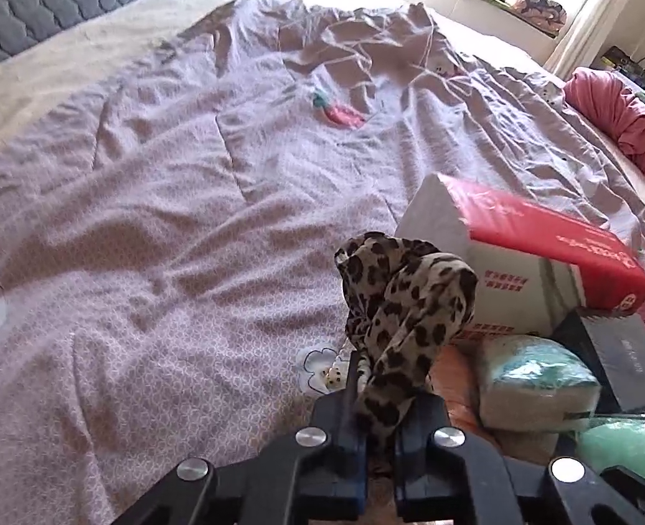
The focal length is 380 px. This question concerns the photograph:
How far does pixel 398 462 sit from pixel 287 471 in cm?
2.4

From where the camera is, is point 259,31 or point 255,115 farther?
point 259,31

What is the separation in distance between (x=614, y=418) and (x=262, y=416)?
6.50 inches

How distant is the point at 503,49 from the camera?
132.5cm

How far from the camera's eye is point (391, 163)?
0.355 metres

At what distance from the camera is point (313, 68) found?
1.449ft

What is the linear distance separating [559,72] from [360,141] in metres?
3.027

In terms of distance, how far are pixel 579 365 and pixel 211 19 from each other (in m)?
0.559

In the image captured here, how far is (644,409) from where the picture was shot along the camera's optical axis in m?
0.147

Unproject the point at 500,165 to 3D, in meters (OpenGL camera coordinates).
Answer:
(0.215, 0.120, -0.419)

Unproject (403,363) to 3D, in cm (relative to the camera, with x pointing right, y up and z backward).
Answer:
(1.8, -2.3, -8.5)

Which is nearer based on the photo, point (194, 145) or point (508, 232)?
point (508, 232)

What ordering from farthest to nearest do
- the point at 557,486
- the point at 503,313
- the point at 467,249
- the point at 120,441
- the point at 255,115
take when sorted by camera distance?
the point at 255,115 > the point at 503,313 > the point at 467,249 > the point at 120,441 > the point at 557,486

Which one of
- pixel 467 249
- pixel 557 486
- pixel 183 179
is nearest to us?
pixel 557 486

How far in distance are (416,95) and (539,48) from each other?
2.944m

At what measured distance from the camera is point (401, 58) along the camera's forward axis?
1.725ft

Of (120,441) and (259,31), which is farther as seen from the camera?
(259,31)

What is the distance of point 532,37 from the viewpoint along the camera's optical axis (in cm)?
235.5

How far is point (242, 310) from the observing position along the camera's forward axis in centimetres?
19.7

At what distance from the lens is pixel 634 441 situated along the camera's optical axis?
10.7 cm

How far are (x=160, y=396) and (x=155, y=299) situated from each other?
0.056 meters

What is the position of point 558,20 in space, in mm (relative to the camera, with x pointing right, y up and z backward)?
(1819, 1998, -2191)

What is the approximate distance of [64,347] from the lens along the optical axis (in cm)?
14.4
